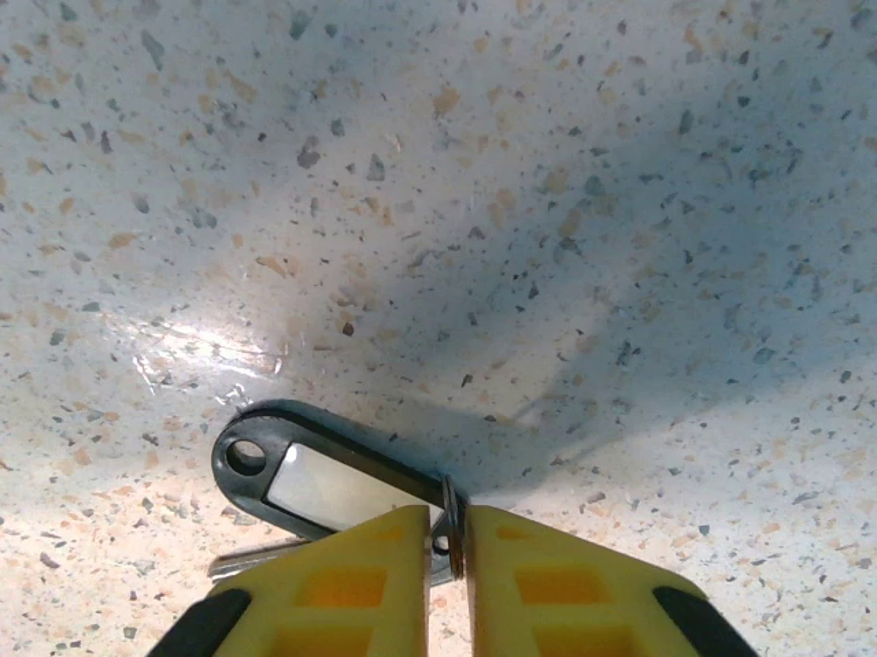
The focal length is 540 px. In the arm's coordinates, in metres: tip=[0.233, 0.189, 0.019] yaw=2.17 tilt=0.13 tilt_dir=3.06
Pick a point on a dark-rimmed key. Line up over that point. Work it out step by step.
Dark-rimmed key: at (317, 479)
Where the gripper would land: (445, 510)
Offset right in the image ≈ -0.022 m
Offset up in the image ≈ 0.008 m
Image right, in the arm's axes = (cos(yaw), sin(yaw)) = (cos(2.17), sin(2.17)) = (-0.564, 0.826)
Image up, in the arm's axes = (-sin(yaw), cos(yaw)) = (-0.826, -0.564)
Move = offset right * image right + offset up * image up = -0.022 * (-0.564, 0.826) + 0.008 * (-0.826, -0.564) = (0.006, -0.023) m
Target = tip + move = (0.233, 0.189) + (0.006, -0.023) = (0.239, 0.166) m
Distance to move = sqrt(0.006^2 + (-0.023)^2) = 0.024 m
Lined up to begin with (within 0.02 m)? 0.024 >= 0.02, so no
